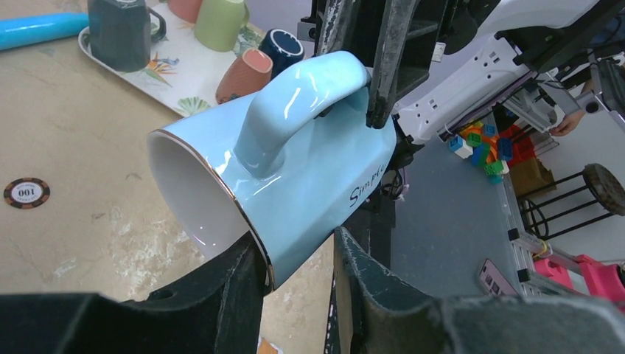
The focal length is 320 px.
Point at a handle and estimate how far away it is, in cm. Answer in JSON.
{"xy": [329, 77], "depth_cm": 8.9}
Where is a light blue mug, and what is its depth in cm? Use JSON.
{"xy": [267, 169], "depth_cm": 10.3}
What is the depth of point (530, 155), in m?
2.591
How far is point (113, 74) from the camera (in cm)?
49.5
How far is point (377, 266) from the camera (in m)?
0.095
